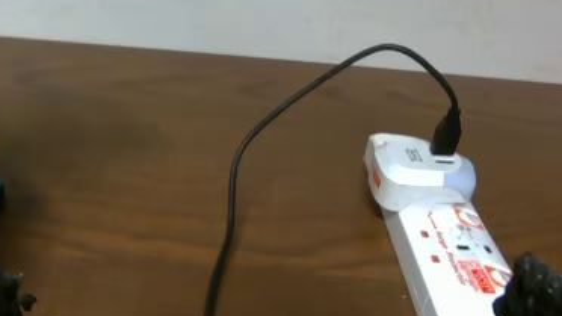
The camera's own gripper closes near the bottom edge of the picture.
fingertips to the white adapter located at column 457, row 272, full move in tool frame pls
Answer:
12.4 cm to the right, 12.7 cm down, 16.2 cm forward
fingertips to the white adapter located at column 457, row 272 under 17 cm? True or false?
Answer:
False
